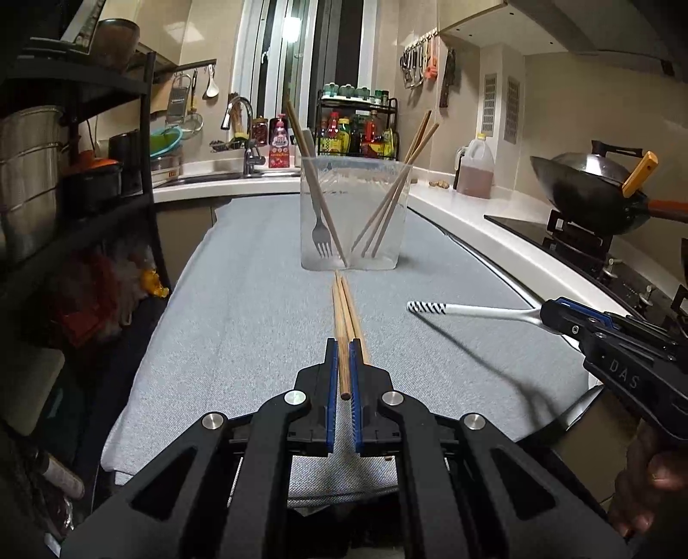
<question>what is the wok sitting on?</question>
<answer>on the stove</answer>
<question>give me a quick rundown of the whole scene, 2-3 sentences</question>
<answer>This is a kitchen with a table covered in grey cloth, where wooden chopsticks lie in front of a clear container holding more chopsticks and a fork. A second black gripper marked DAS comes in from the right, holding a white-handled utensil. Around the table are a sink, bottles of condiments, a wok on a stove and a dark shelf with pots.</answer>
<question>What's the depth of the metal fork located at column 320, row 241 in this frame?</question>
<answer>Somewhere near 355 mm.</answer>
<question>Camera distance of point column 324, row 157?</question>
<answer>Depth: 294 mm.</answer>
<question>How far from the camera would you say point column 147, row 438 is?</question>
<answer>121 mm or so.</answer>
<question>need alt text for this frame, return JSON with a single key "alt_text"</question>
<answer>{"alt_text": "Black gripper jaws over a grey cloth-covered table in a kitchen, with wooden chopsticks and a clear container of utensils ahead"}</answer>
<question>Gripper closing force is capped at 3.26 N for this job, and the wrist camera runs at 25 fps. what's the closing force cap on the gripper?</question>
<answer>The gripper closing force is capped at 3.26 N.</answer>
